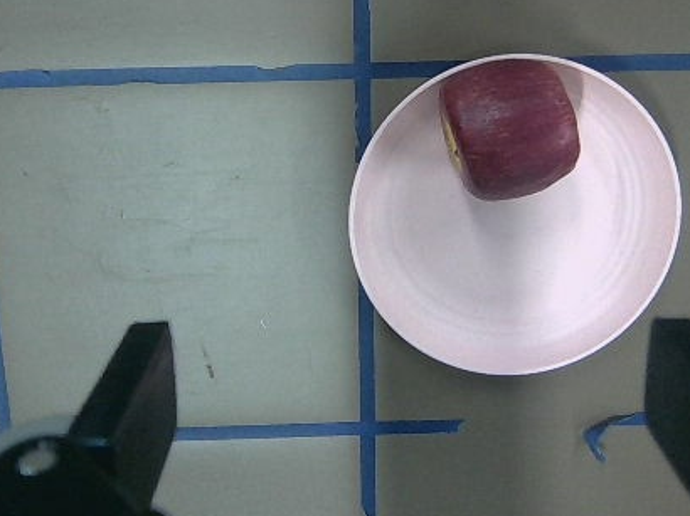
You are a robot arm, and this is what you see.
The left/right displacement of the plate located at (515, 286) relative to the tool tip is 0.085 m to the right.
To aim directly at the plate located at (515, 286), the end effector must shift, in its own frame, down.
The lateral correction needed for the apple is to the right.
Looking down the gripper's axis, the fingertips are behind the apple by 0.250 m.
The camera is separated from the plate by 0.499 m.
